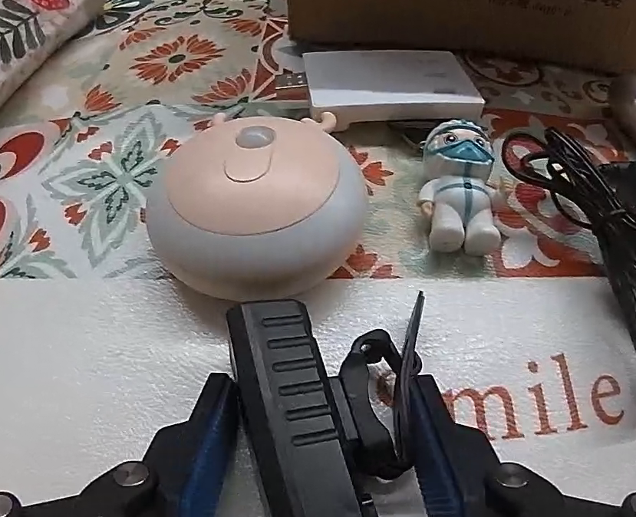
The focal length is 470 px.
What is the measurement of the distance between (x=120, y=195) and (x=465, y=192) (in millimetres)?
128

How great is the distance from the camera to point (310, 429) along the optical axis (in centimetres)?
9.7

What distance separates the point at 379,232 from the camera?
161 millimetres

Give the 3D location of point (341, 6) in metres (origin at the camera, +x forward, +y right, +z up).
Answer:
(0.214, 0.011, 0.127)

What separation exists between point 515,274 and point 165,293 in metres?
0.116

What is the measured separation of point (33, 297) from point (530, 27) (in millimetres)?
267

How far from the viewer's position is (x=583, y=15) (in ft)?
0.673

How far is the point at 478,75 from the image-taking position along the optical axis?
227 mm

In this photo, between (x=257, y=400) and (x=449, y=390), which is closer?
(x=257, y=400)

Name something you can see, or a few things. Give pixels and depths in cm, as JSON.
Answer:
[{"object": "white flat box", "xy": [391, 89], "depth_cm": 18.7}, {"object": "pink round lamp", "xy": [253, 208], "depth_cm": 12.7}, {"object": "small masked figurine", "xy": [460, 185], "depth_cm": 14.9}]

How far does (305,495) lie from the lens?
0.088 metres

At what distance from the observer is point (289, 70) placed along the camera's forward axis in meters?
0.226

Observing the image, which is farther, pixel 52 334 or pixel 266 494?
pixel 52 334

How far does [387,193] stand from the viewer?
0.172 m

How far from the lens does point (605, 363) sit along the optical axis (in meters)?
0.129

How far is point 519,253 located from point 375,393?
0.074 metres

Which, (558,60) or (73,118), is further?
(558,60)

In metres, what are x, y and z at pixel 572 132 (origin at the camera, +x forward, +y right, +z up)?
(0.201, 0.124, 0.062)
